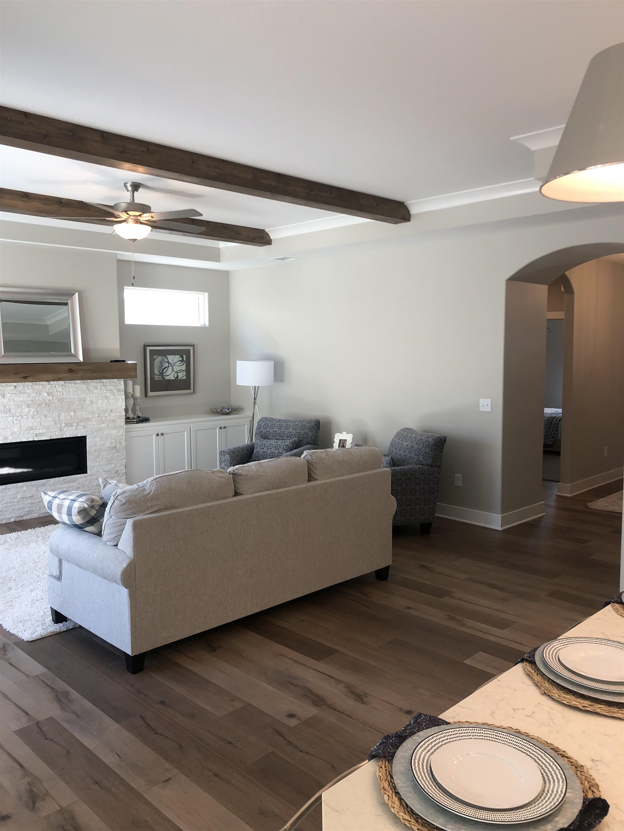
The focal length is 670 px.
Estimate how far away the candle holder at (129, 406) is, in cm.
784.2
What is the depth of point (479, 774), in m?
1.185
